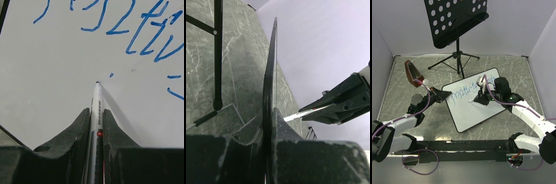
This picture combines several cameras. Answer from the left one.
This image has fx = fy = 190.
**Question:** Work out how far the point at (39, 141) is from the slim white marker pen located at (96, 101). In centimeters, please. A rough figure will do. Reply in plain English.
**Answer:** The segment joining the point at (39, 141) and the slim white marker pen located at (96, 101) has a length of 14 cm.

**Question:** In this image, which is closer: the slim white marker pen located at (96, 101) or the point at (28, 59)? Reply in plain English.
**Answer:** Between the slim white marker pen located at (96, 101) and the point at (28, 59), the one closer to the camera is the slim white marker pen located at (96, 101).

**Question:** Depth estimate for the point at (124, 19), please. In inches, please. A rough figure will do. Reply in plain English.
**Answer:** From the viewpoint of this photo, the point at (124, 19) is 6 in away.

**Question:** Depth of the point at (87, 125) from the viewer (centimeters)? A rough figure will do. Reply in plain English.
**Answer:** Measured from the camera, the point at (87, 125) is 13 cm away.

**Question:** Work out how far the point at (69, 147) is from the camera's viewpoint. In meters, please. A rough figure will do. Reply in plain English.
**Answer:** The distance from the camera to the point at (69, 147) is 0.08 m.

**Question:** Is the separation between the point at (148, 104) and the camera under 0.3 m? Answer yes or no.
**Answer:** yes

